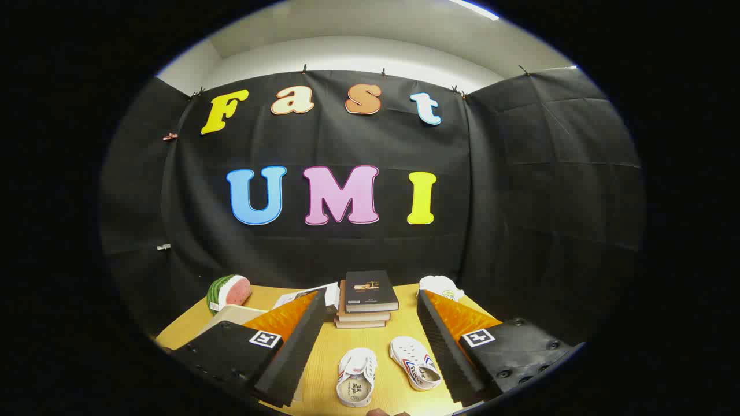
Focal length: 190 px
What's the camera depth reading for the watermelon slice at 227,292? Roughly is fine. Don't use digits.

Forty-seven centimetres

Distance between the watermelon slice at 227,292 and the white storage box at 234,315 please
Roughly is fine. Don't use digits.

Twenty-seven centimetres

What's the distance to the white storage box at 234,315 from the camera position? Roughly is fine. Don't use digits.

Twenty-nine centimetres

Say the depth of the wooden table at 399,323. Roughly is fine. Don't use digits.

Fifty-four centimetres

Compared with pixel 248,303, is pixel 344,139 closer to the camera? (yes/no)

No

